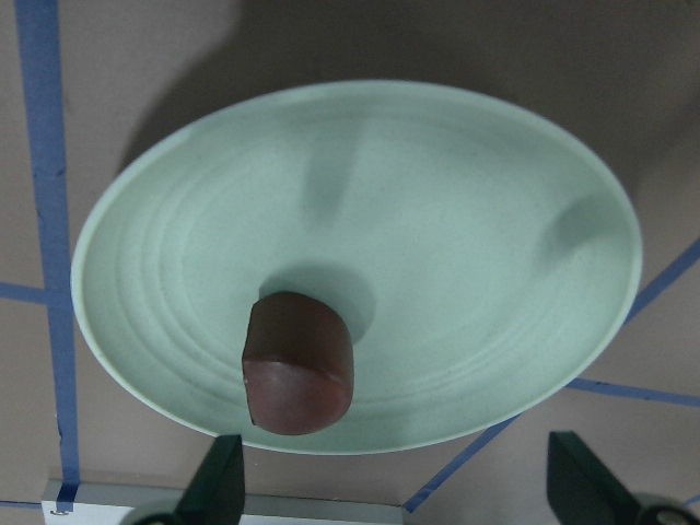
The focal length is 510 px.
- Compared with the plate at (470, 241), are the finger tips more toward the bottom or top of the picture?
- The finger tips are nearer the bottom of the picture than the plate at (470, 241).
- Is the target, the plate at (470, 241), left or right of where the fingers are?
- That's right.
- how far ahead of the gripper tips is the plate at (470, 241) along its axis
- The plate at (470, 241) is 3.4 centimetres ahead.
